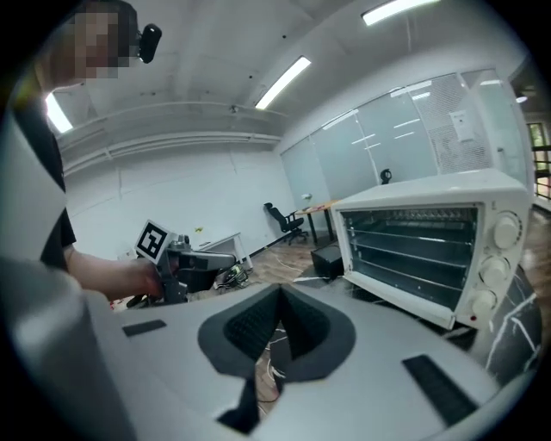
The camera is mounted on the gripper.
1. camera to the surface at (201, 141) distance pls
The range from the camera to the surface at (201, 141) is 2.12 m.
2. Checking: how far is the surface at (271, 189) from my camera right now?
By my estimate, the surface at (271, 189) is 3.55 m from the camera.
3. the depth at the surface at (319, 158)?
The surface at (319, 158) is at a depth of 2.75 m.
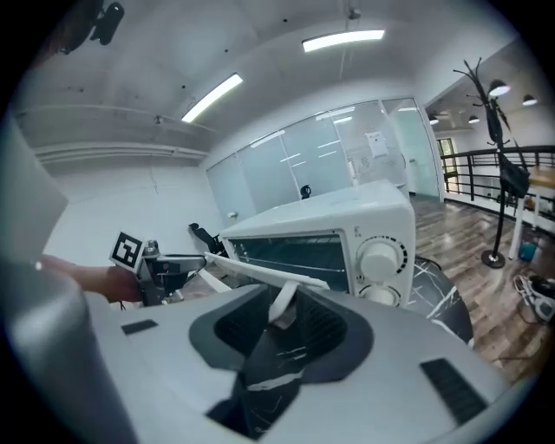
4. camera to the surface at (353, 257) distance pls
The range from the camera to the surface at (353, 257) is 0.13 m.
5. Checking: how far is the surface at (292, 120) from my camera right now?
By my estimate, the surface at (292, 120) is 2.29 m from the camera.
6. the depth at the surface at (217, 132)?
The surface at (217, 132) is at a depth of 2.79 m.
